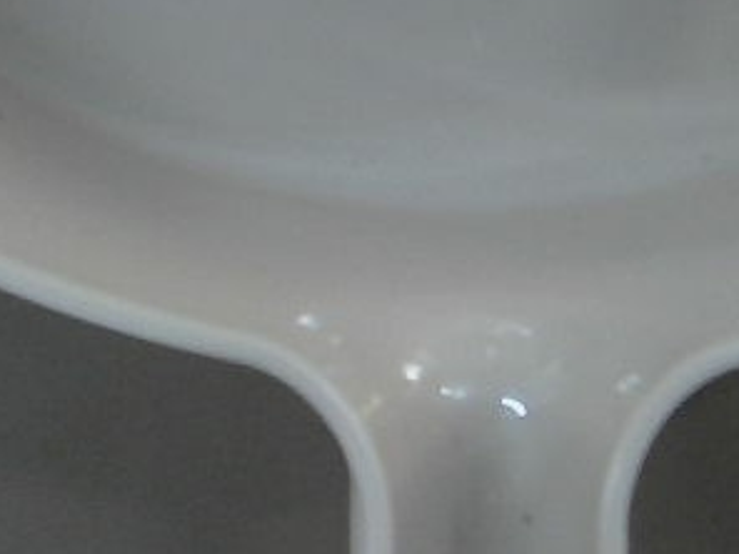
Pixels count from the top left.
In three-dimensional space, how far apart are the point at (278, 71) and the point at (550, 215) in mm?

about 46mm

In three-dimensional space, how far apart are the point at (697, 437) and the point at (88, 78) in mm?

about 112mm

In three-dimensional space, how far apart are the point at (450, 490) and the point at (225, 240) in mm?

about 46mm

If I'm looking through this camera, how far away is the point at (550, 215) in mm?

about 169mm

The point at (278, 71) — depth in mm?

about 174mm

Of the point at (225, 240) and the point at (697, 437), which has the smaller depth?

the point at (225, 240)

